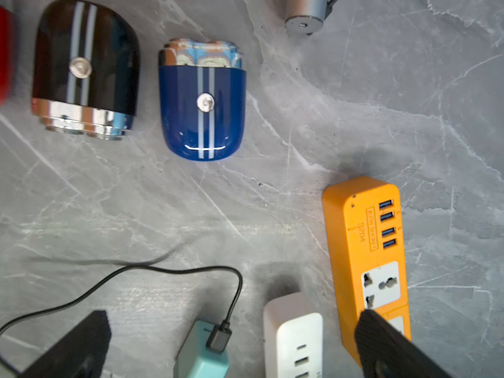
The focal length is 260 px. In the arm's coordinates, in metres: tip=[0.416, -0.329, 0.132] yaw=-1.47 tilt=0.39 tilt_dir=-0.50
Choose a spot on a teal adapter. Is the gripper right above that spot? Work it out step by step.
Teal adapter: pixel (201, 367)
Where the gripper would land: (203, 225)
Gap right in the picture ≈ -0.008 m
Gap up in the picture ≈ -0.085 m
Picture right, in the arm's axes = (cos(yaw), sin(yaw)) = (cos(-1.47), sin(-1.47)) = (0.101, -0.995)
Picture up, in the arm's axes = (-sin(yaw), cos(yaw)) = (0.995, 0.101)
Move = gap right × picture right + gap up × picture up = -0.008 × (0.101, -0.995) + (-0.085) × (0.995, 0.101) = (-0.085, -0.001) m
Target = tip + move = (0.416, -0.329) + (-0.085, -0.001) = (0.331, -0.330) m
Length of the move = √((-0.085)² + (-0.001)²) = 0.085 m
Lined up (within 0.02 m)? 0.085 ≥ 0.02, so no
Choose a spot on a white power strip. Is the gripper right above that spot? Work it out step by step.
White power strip: pixel (292, 321)
Where the gripper would land: (203, 225)
Gap right in the picture ≈ 0.064 m
Gap up in the picture ≈ -0.067 m
Picture right, in the arm's axes = (cos(yaw), sin(yaw)) = (cos(-1.47), sin(-1.47)) = (0.101, -0.995)
Picture up, in the arm's axes = (-sin(yaw), cos(yaw)) = (0.995, 0.101)
Move = gap right × picture right + gap up × picture up = 0.064 × (0.101, -0.995) + (-0.067) × (0.995, 0.101) = (-0.060, -0.070) m
Target = tip + move = (0.416, -0.329) + (-0.060, -0.070) = (0.356, -0.399) m
Length of the move = √((-0.060)² + (-0.070)²) = 0.092 m
Lined up (within 0.02 m)? 0.092 ≥ 0.02, so no
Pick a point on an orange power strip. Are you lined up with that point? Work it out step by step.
Orange power strip: pixel (363, 220)
Where the gripper would land: (203, 225)
Gap right in the picture ≈ 0.118 m
Gap up in the picture ≈ 0.006 m
Picture right, in the arm's axes = (cos(yaw), sin(yaw)) = (cos(-1.47), sin(-1.47)) = (0.101, -0.995)
Picture up, in the arm's axes = (-sin(yaw), cos(yaw)) = (0.995, 0.101)
Move = gap right × picture right + gap up × picture up = 0.118 × (0.101, -0.995) + 0.006 × (0.995, 0.101) = (0.018, -0.117) m
Target = tip + move = (0.416, -0.329) + (0.018, -0.117) = (0.434, -0.446) m
Length of the move = √(0.018² + (-0.117)²) = 0.118 m
Lined up (within 0.02 m)? 0.118 ≥ 0.02, so no
